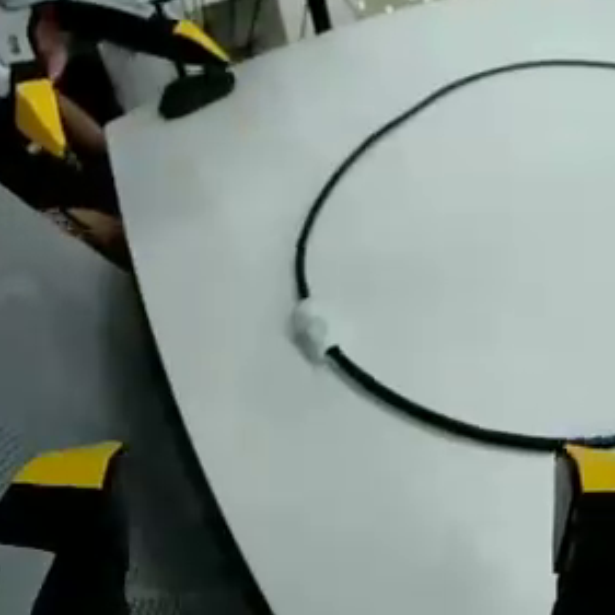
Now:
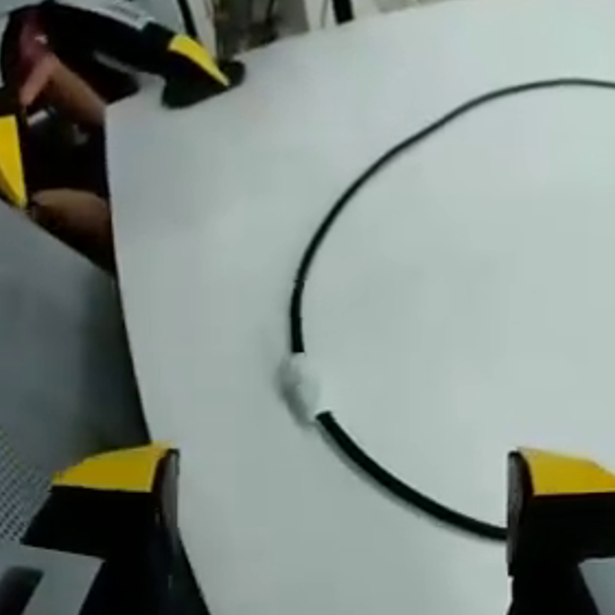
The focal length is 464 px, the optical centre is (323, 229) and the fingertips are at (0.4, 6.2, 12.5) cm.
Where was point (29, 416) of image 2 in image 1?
[56, 398]
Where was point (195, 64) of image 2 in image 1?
[200, 46]
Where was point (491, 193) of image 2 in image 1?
[473, 160]
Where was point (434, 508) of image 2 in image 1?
[444, 422]
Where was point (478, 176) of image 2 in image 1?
[459, 147]
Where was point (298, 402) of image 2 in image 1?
[308, 344]
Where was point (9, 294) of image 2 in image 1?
[31, 292]
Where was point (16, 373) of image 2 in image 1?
[40, 364]
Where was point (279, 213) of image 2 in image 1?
[276, 193]
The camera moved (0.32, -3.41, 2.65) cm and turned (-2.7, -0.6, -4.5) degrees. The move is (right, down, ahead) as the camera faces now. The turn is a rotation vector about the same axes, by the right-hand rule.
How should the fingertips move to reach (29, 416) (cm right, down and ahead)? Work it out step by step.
Match in image 1: (56, 398)
Lens distortion: too large to triangulate
Estimated depth ≈ 20.1 cm
Right of the camera ≈ -16.1 cm
Down from the camera ≈ 10.2 cm
Offset = (right, down, depth) − fingertips = (-16.1, 10.2, 20.1) − (0.4, 6.2, 12.5) = (-16.5, 4.0, 7.6) cm
Would closing now pinch that exact spot? no
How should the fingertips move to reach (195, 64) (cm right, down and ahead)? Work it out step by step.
Match in image 1: (200, 46)
Lens distortion: too large to triangulate
Estimated depth ≈ 27.5 cm
Right of the camera ≈ -8.2 cm
Down from the camera ≈ -10.6 cm
Offset = (right, down, depth) − fingertips = (-8.2, -10.6, 27.5) − (0.4, 6.2, 12.5) = (-8.6, -16.8, 15.0) cm
Would closing now pinch that exact spot? no
